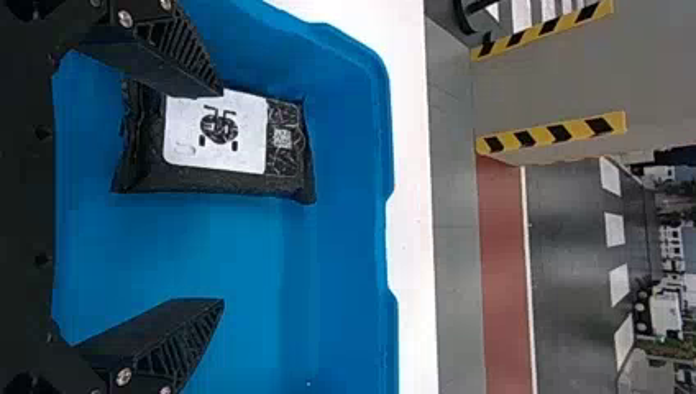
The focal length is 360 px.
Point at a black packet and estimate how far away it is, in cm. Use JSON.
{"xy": [281, 179], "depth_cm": 28.6}
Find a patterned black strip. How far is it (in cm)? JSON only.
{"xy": [558, 132], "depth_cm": 200.3}
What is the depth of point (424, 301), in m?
0.46
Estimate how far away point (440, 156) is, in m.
2.00
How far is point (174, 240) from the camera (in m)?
0.25
